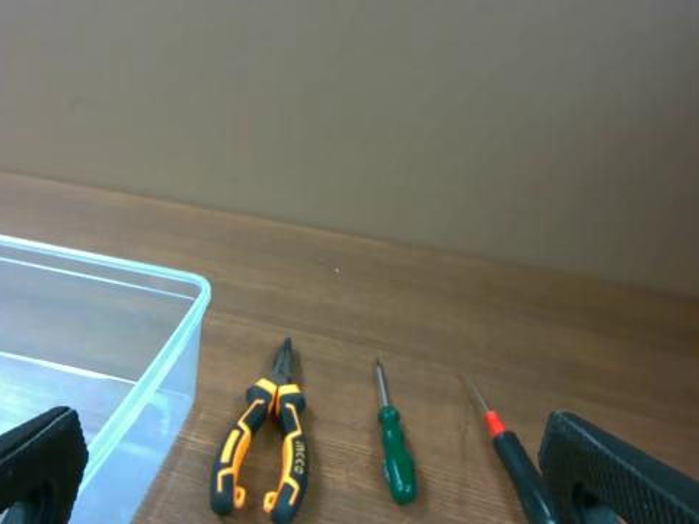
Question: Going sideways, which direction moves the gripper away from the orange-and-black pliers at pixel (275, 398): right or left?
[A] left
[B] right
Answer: [B] right

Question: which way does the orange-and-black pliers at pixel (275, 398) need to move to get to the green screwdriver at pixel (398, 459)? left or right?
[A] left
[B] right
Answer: [B] right

